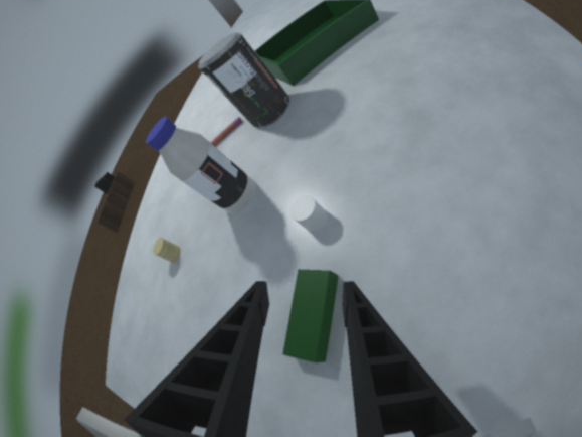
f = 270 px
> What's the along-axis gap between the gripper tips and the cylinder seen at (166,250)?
The remaining forward travel before the fingers are even with the cylinder seen at (166,250) is 16 cm.
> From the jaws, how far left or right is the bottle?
For the fingers to line up with the bottle, the hand should shift 10 cm left.
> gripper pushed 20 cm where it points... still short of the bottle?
Nope
